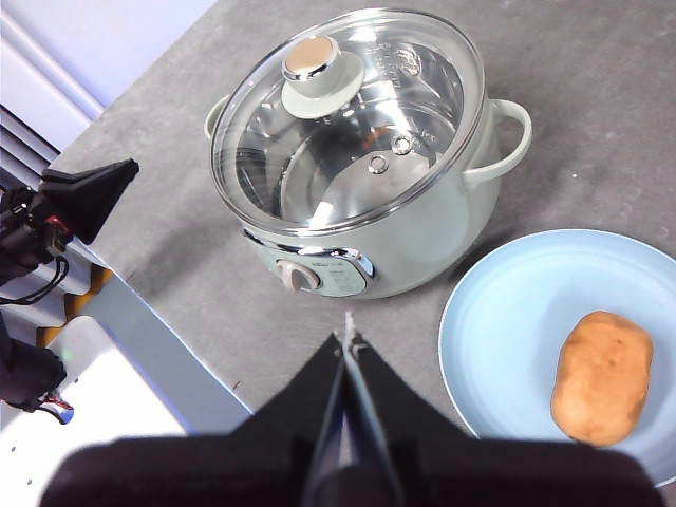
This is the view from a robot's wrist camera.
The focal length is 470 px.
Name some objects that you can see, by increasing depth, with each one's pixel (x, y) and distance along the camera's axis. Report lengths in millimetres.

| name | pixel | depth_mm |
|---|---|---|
| brown bread roll | [599, 395] | 305 |
| blue plate | [505, 325] | 396 |
| glass pot lid | [351, 118] | 486 |
| electric cooking pot | [369, 150] | 500 |

